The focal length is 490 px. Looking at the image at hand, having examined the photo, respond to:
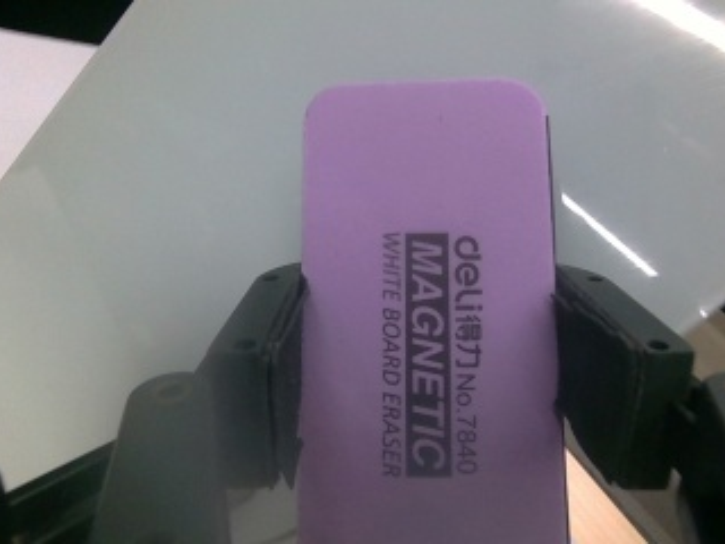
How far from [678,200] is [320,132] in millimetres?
80

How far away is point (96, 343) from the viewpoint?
0.585 feet

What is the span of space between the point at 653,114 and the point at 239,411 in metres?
0.11

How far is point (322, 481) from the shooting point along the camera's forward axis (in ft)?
0.26

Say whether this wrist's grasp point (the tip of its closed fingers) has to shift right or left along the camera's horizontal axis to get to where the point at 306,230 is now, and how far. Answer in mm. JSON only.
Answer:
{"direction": "left", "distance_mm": 23}

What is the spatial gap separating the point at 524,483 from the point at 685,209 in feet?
0.23

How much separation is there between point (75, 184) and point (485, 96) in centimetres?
17.5

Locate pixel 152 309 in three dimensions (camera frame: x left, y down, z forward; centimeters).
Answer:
(7.1, 1.3, 16.9)

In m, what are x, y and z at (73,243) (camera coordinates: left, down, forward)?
(0.111, -0.011, 0.192)

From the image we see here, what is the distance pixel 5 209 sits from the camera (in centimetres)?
21.5

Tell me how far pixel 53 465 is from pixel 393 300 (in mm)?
166

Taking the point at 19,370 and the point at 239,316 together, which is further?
the point at 19,370

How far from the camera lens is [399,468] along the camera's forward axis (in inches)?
3.08

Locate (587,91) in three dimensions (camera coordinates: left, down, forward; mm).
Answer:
(-55, -44, 118)

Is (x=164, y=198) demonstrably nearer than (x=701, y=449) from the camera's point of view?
No

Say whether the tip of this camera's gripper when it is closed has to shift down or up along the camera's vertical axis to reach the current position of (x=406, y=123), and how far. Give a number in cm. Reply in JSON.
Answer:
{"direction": "up", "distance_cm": 3.5}

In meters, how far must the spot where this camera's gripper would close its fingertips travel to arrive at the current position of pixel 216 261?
0.08

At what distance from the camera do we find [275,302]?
3.15 inches

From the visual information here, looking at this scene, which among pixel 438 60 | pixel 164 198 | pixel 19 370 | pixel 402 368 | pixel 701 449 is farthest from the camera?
pixel 19 370

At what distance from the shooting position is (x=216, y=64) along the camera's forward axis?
174 mm

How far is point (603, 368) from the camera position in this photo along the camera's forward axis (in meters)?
0.07

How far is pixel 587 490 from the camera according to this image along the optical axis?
0.42 m

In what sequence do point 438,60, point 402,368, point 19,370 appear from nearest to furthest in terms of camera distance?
1. point 402,368
2. point 438,60
3. point 19,370

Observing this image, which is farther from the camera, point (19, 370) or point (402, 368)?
point (19, 370)

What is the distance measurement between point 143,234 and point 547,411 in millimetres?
150

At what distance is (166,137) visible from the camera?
0.588ft

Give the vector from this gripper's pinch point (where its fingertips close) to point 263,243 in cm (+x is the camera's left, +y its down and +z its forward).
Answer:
(4.4, -1.7, 4.1)
